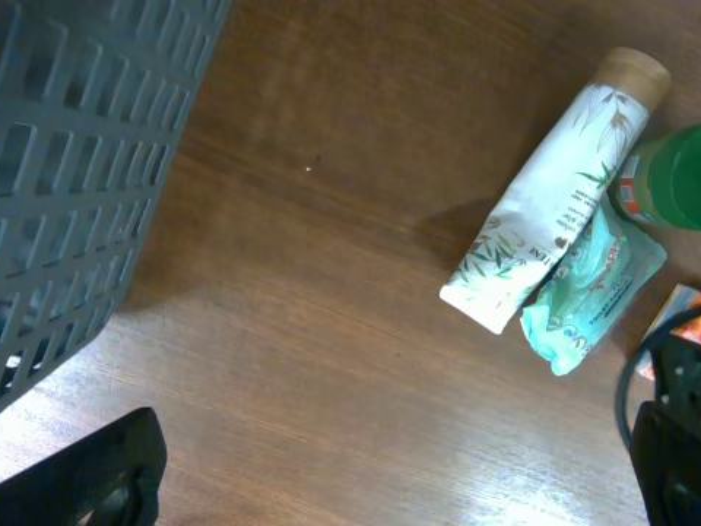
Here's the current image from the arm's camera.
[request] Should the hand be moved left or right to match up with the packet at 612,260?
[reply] Right.
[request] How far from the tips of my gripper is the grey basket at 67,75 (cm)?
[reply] ~18.1 cm.
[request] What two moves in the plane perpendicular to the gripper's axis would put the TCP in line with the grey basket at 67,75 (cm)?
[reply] 12.4 cm to the left / 5.8 cm up.
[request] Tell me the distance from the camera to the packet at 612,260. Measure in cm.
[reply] ~32.4 cm.
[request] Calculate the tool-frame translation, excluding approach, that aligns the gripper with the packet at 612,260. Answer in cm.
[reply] 14.5 cm to the right / 6.8 cm down.
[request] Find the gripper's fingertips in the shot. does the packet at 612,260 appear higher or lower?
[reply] Higher.
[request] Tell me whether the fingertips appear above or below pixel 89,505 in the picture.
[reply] Above.
